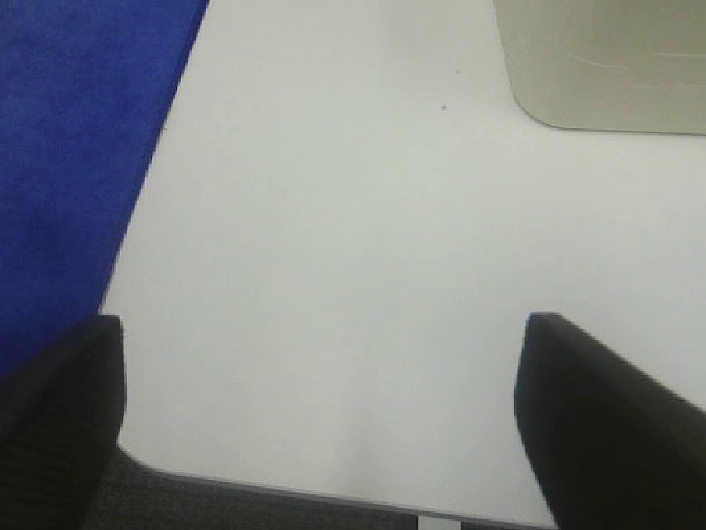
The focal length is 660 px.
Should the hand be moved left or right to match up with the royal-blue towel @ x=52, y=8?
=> left
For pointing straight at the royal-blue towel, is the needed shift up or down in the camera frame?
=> up
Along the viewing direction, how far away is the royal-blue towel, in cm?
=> roughly 44.7 centimeters
